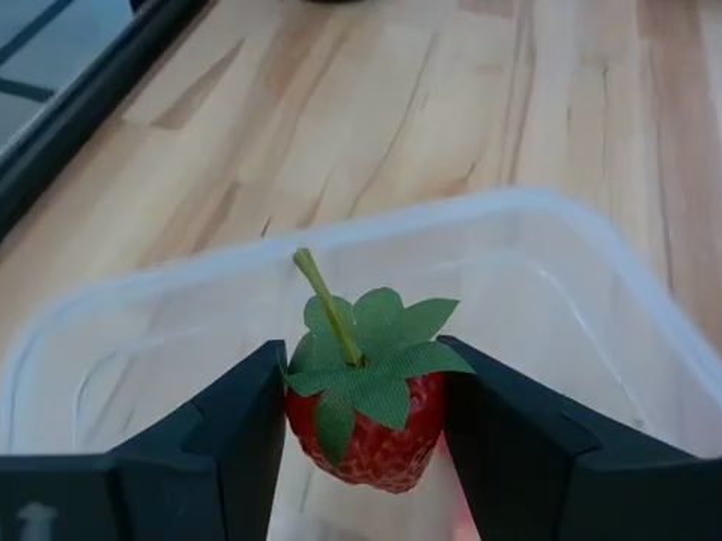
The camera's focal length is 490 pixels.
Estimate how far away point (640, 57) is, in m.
0.341
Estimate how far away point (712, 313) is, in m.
0.223
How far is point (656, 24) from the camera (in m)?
0.364
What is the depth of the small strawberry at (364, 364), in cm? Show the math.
Actual size ≈ 3.8 cm
Edge pixels: (328, 471), (390, 291)
Size in pixels = sqrt((390 - 328)^2 + (471 - 291)^2) = 190 px
Distance = focal length * actual size / size in pixels = 490 * 3.8 / 190 = 9.8 cm
